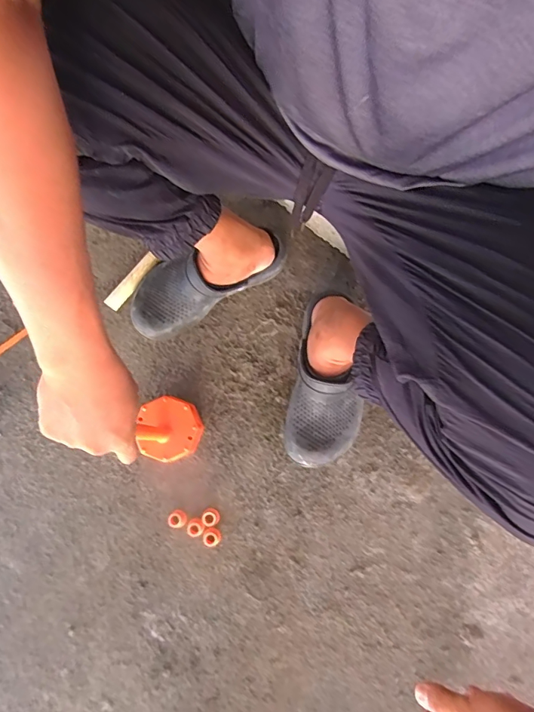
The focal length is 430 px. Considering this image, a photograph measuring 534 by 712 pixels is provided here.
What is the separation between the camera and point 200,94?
40.3 cm

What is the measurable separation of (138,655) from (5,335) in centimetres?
56.0

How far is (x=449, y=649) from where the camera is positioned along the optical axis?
666 mm

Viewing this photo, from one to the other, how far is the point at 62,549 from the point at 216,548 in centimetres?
25.1

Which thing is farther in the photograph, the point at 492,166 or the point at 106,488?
the point at 106,488

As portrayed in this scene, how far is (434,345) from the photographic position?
33.6 cm

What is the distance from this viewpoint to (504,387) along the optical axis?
0.28 m

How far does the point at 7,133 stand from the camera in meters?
0.25

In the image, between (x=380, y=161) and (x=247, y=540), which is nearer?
(x=380, y=161)

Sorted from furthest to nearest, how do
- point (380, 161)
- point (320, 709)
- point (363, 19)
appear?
point (320, 709) → point (380, 161) → point (363, 19)

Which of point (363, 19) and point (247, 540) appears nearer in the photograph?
point (363, 19)

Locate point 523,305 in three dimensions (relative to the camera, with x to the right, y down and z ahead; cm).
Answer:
(18.3, -3.6, 30.7)

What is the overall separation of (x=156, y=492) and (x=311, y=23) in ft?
2.15

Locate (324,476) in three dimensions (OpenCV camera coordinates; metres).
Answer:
(0.096, 0.199, 0.714)

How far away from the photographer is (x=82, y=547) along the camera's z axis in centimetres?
68.8

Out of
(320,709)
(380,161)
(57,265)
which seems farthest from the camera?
(320,709)

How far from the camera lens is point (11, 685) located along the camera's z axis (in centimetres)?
64.8

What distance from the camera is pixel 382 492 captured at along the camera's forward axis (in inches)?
27.97

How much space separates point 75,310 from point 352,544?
57.5 centimetres

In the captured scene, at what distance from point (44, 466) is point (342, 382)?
50.8 cm

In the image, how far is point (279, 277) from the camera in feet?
2.56

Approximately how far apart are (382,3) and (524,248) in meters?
0.21

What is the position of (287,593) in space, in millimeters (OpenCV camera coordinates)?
(33, 375, 678)
